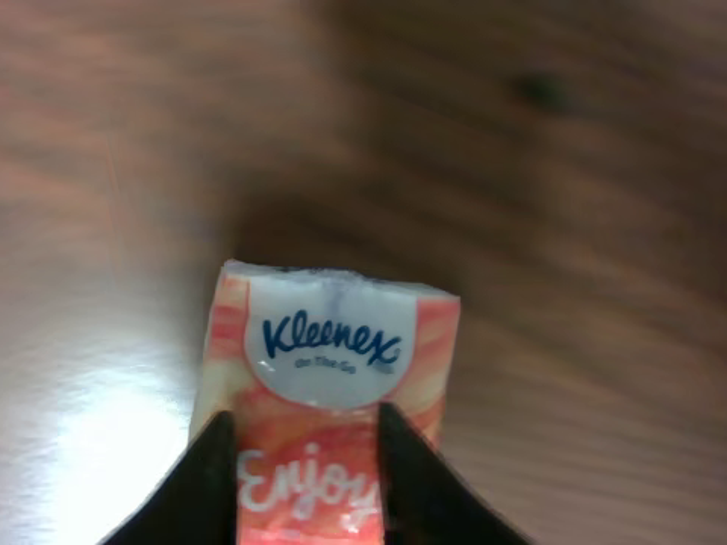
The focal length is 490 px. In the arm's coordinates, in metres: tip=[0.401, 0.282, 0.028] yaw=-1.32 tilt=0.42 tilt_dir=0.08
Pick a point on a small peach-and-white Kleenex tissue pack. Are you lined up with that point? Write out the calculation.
Small peach-and-white Kleenex tissue pack: at (330, 341)
Going straight down, the gripper lands at: (294, 450)
Gap right in the picture ≈ 0.005 m
Gap up in the picture ≈ 0.023 m
Picture right, in the arm's axes = (cos(yaw), sin(yaw)) = (cos(-1.32), sin(-1.32)) = (0.248, -0.969)
Picture up, in the arm's axes = (-sin(yaw), cos(yaw)) = (0.969, 0.248)
Move = gap right * picture right + gap up * picture up = 0.005 * (0.248, -0.969) + 0.023 * (0.969, 0.248) = (0.024, 0.001) m
New position = tip + move = (0.401, 0.282) + (0.024, 0.001) = (0.425, 0.283) m
Distance to move = sqrt(0.024^2 + 0.001^2) = 0.024 m
Lined up (within 0.02 m)? 0.024 >= 0.02, so no
